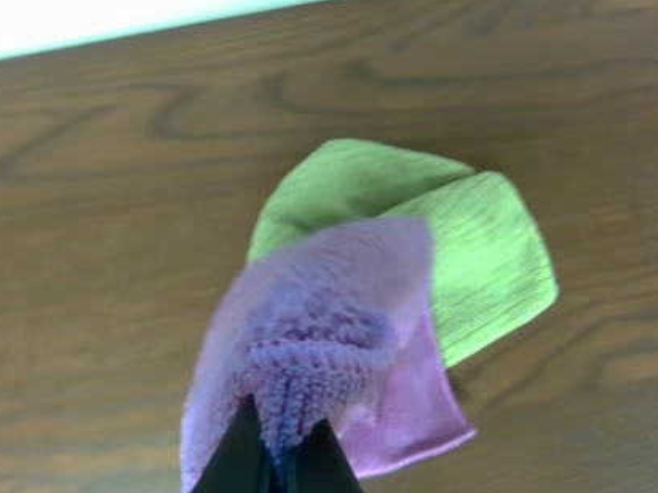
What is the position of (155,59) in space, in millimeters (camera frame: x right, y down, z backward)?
(-146, -157, -421)

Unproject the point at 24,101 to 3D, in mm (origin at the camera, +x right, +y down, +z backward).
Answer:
(-254, -121, -407)

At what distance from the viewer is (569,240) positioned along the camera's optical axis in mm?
396

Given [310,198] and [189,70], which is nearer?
[310,198]

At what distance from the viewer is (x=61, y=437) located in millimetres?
343

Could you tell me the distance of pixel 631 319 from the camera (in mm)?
384

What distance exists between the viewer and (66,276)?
371mm

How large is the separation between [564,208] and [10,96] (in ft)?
1.48

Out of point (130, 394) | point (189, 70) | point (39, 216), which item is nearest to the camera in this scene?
point (130, 394)

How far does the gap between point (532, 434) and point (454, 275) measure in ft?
0.39

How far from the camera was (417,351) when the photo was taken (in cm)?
34.7

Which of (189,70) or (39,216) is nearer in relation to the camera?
(39,216)

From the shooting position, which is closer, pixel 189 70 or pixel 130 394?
pixel 130 394

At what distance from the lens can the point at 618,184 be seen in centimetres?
41.0

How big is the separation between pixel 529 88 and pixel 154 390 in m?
0.37

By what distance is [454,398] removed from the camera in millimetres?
359

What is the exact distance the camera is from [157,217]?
38.6cm

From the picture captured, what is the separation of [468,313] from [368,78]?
200mm

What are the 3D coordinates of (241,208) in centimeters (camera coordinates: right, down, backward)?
(-6.7, -2.9, -39.0)

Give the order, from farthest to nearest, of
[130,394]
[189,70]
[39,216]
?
[189,70]
[39,216]
[130,394]

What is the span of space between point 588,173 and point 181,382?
1.114 feet

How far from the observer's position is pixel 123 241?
0.38 metres

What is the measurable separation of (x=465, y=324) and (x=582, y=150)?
16.7cm
